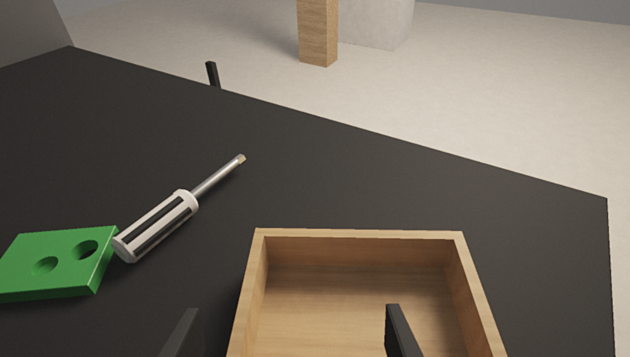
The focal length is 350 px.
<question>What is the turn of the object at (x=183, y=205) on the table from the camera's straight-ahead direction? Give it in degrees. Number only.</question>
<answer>34</answer>
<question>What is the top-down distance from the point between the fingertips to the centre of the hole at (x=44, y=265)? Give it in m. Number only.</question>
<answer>0.214</answer>
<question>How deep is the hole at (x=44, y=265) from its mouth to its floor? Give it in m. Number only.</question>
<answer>0.007</answer>
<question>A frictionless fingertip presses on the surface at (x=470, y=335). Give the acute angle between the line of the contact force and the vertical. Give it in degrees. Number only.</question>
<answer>90</answer>
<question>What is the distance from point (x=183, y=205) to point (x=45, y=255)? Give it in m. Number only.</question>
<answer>0.108</answer>
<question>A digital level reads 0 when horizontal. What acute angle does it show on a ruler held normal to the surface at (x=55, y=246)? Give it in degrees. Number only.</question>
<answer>90</answer>
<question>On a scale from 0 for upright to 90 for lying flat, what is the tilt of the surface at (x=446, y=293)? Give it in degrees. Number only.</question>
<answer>89</answer>
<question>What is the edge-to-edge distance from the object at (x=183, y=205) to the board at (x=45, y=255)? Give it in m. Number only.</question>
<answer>0.007</answer>
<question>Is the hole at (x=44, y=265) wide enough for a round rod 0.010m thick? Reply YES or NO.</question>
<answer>YES</answer>
